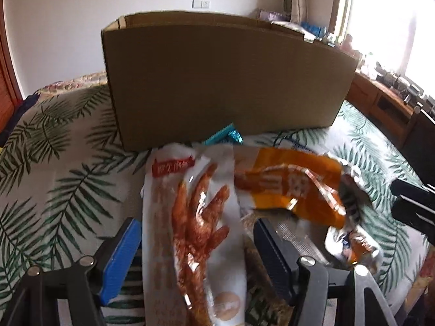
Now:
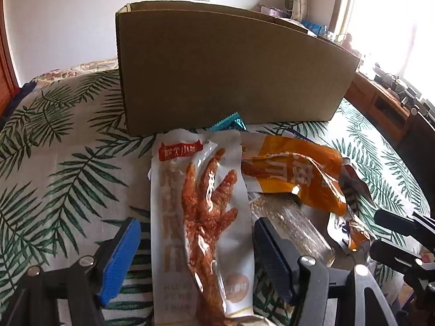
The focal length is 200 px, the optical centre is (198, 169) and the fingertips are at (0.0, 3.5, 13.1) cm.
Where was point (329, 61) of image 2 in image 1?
[327, 66]
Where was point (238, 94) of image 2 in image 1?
[233, 105]
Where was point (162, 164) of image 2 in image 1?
[155, 180]
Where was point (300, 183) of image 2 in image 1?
[296, 196]
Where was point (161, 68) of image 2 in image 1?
[150, 84]
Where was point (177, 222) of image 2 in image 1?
[169, 239]
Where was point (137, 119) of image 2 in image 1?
[129, 135]
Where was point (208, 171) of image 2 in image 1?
[199, 187]
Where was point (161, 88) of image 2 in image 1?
[151, 104]
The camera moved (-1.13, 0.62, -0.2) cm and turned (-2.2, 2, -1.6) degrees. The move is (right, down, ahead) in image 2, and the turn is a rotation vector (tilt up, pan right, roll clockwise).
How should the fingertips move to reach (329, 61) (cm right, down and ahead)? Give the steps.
Same point in image 1: (327, 66)
Lens distortion: too large to triangulate
Estimated depth ~ 17.2 cm
Right of the camera ~ 15.6 cm
Down from the camera ~ -12.6 cm
From the fingertips = (right, down, depth) - fingertips = (15.6, -12.6, 17.2) - (0.0, 3.5, 13.1) = (15.6, -16.1, 4.1) cm
Would closing now pinch that exact spot? no
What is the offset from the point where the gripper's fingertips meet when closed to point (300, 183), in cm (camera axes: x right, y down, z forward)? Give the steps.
Same point in image 1: (296, 196)
Lens distortion: too large to triangulate
Estimated depth ~ 13.7 cm
Right of the camera ~ 7.7 cm
Down from the camera ~ 1.1 cm
From the fingertips = (right, down, depth) - fingertips = (7.7, 1.1, 13.7) - (0.0, 3.5, 13.1) = (7.7, -2.4, 0.6) cm
Would closing now pinch that exact spot? no
